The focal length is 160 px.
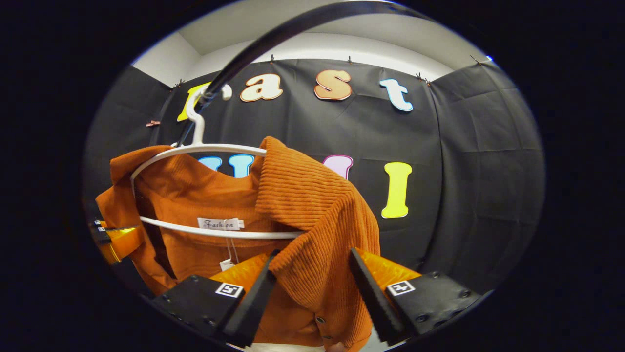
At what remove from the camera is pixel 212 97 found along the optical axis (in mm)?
130

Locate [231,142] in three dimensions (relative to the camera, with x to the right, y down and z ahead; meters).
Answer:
(-0.401, -0.208, 0.672)

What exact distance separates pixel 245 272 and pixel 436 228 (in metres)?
1.06

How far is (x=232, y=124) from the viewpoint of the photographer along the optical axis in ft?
2.21

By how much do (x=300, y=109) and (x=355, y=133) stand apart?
303 millimetres

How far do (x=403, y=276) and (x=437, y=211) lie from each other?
0.96m

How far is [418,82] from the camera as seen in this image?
0.78 m

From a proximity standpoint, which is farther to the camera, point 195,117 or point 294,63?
point 294,63

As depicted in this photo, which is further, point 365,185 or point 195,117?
point 365,185

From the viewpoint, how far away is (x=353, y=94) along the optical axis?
0.72m

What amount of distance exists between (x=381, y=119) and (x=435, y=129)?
0.43 meters

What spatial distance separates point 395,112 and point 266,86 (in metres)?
0.74

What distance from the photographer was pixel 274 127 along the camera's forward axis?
2.256ft

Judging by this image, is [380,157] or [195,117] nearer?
[195,117]

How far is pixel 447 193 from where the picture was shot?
68.7 centimetres

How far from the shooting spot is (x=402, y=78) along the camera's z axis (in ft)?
2.51

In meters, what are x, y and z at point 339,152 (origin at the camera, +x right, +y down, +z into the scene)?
(0.117, -0.144, 0.699)

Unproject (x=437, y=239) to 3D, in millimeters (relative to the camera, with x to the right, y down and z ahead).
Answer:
(776, 421, 683)

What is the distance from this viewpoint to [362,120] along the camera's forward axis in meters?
0.71

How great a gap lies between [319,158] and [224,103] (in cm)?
64.0

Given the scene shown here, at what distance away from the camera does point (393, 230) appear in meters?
0.70
